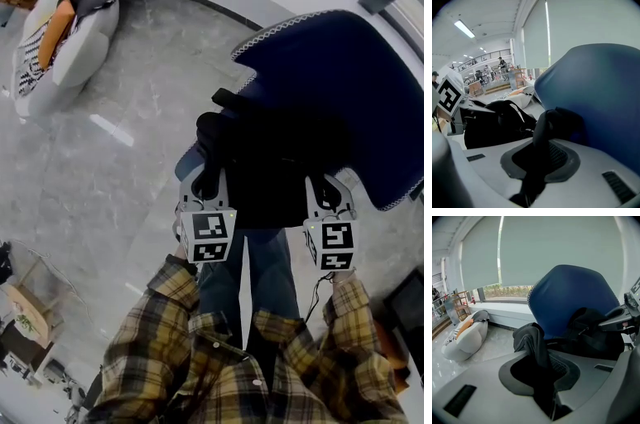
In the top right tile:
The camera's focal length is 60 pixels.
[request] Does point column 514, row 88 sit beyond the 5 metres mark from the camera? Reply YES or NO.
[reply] NO
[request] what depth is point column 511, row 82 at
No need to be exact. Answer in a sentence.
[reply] It's 2.4 metres away.
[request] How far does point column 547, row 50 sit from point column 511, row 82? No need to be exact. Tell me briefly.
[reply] Just about 2.0 metres.
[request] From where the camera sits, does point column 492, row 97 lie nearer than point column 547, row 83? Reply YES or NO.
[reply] NO
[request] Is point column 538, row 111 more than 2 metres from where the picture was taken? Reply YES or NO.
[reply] NO
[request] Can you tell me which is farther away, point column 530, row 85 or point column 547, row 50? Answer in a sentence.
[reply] Point column 530, row 85 is deeper.
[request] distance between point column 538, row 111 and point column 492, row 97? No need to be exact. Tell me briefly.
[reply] Best guess: 2.2 metres.
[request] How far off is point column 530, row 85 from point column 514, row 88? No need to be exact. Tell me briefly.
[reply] Roughly 1.2 metres in a straight line.
